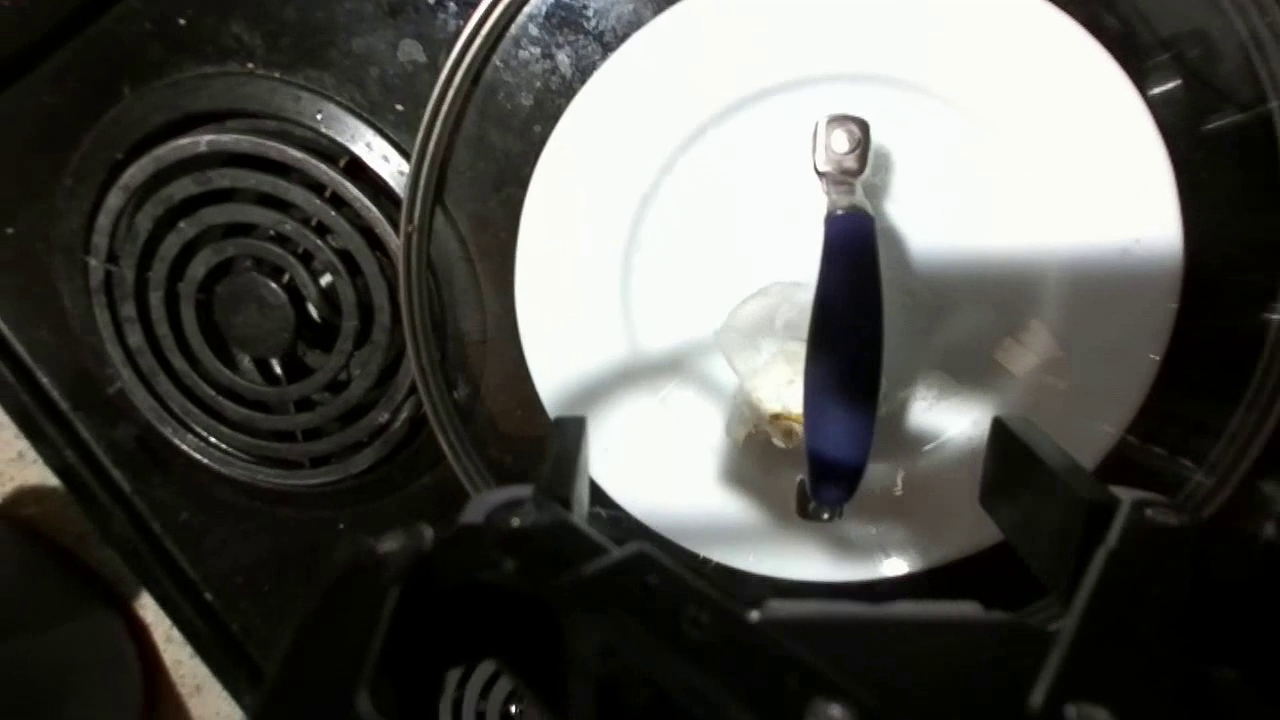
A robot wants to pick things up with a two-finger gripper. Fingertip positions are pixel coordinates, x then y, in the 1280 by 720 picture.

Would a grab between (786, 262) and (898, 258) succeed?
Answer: Yes

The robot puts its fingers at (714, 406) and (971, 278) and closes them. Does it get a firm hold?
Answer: Yes

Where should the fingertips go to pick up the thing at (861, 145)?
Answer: [[767, 320], [909, 329]]

